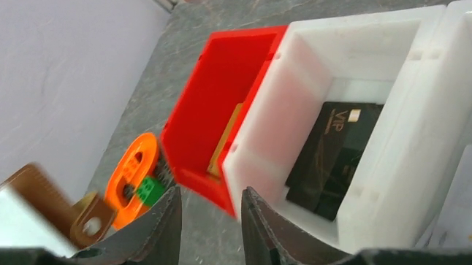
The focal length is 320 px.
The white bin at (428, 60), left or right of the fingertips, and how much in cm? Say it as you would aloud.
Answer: Right thirteen centimetres.
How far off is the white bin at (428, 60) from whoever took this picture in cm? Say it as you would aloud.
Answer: Eighteen centimetres.
